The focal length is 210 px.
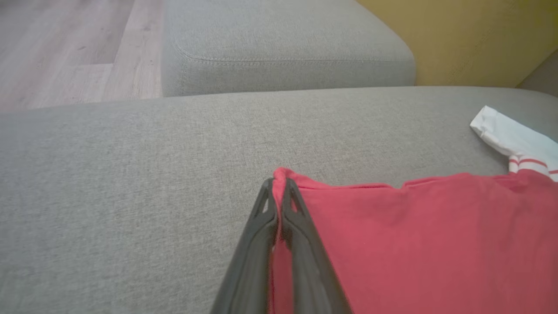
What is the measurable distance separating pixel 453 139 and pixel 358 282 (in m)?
0.203

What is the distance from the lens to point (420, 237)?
140 mm

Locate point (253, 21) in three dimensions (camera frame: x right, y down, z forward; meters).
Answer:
(-0.047, -0.271, 0.392)

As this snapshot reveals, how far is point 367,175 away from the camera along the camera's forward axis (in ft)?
0.579

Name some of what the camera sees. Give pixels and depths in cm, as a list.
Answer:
- cloth (414, 244): 13.8 cm

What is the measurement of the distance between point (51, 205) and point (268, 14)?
17.73 inches

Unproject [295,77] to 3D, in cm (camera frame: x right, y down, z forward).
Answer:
(3.2, -16.4, 39.1)

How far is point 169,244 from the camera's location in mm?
127

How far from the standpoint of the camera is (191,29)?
0.373 meters

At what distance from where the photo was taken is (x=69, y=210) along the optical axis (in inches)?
5.26

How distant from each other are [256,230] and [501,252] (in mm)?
178

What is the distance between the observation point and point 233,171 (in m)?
0.165

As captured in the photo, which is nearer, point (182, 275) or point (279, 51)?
point (182, 275)

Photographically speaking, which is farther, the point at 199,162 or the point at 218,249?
the point at 199,162

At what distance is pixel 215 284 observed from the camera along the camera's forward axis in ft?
0.383

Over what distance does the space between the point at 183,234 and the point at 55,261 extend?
0.072 meters

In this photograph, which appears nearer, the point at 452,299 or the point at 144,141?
the point at 452,299

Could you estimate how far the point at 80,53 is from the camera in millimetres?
860
